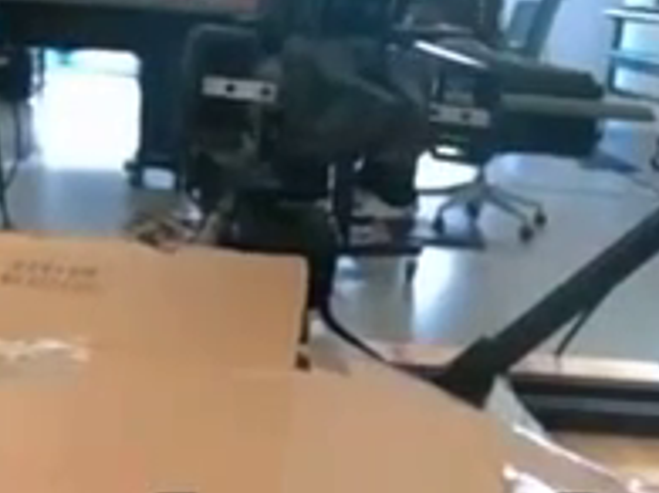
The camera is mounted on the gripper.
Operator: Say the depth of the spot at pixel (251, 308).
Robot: 0.615 m.
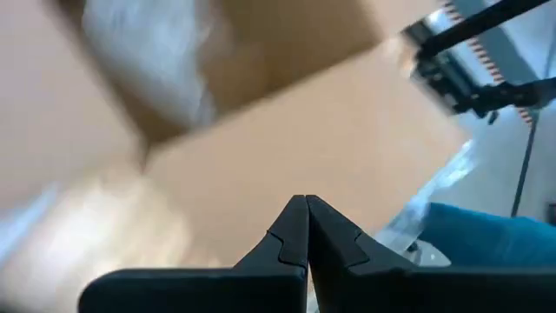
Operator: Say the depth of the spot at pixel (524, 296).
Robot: 0.035 m.
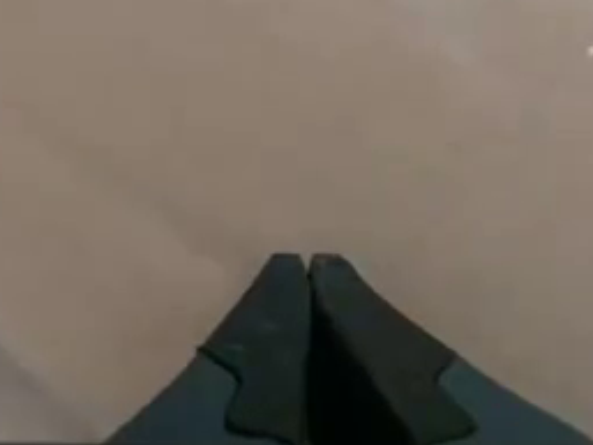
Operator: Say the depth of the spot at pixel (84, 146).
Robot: 0.137 m.
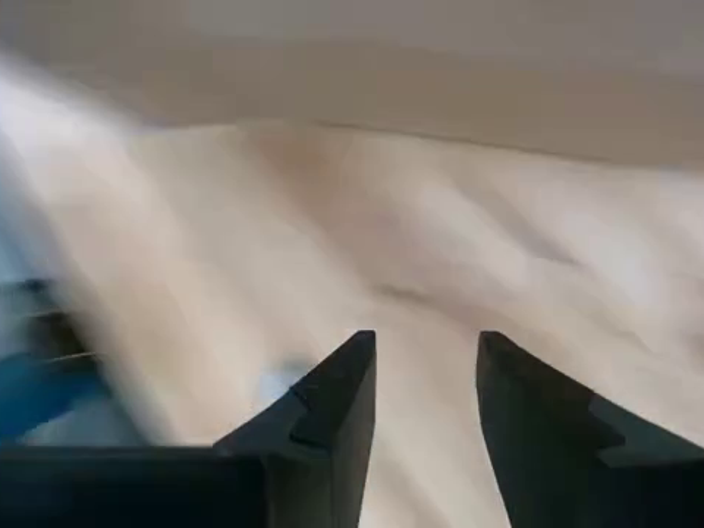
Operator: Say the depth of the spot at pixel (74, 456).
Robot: 0.036 m.
